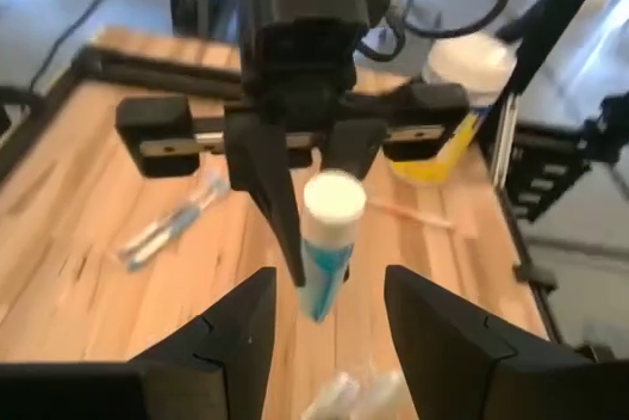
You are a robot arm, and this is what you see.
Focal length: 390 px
- Looking at the white cap at 334,191, how wide is it? Reply in plain English.
- That'd be about 2.0 centimeters.
- Length of the white cap at 334,191 (longest side)? Reply in plain English.
- Maybe 2.9 centimeters.
- Report the depth value at the white cap at 334,191. Reply in plain English.
- Close to 13.9 centimeters.
